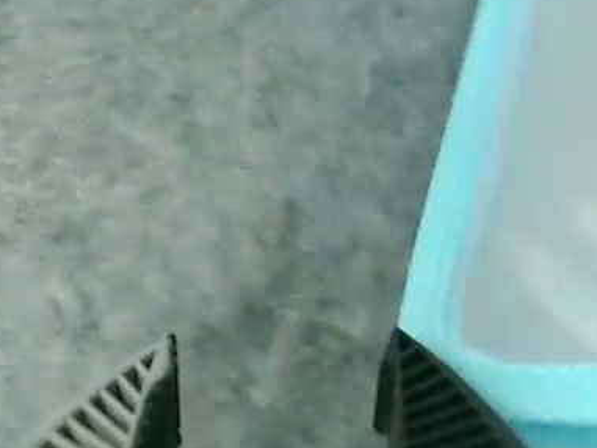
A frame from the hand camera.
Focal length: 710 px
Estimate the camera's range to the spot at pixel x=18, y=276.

That's 7.5 in.

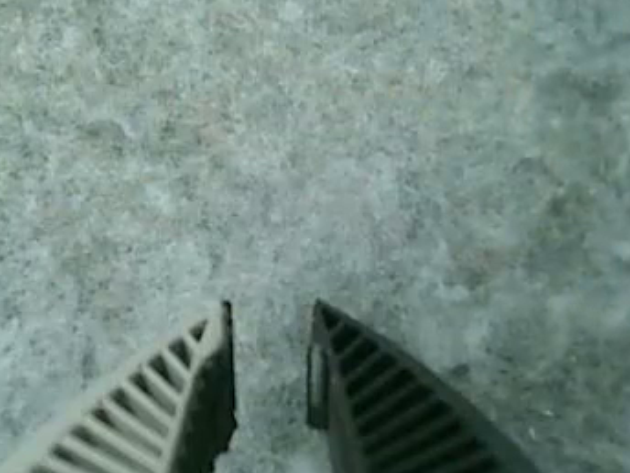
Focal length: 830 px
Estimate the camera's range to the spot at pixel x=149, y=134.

That's 6.2 in.

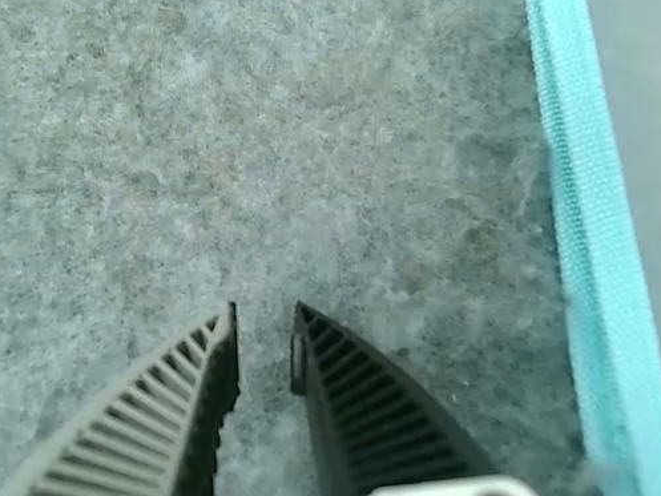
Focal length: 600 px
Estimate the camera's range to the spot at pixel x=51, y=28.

That's 6.5 in.

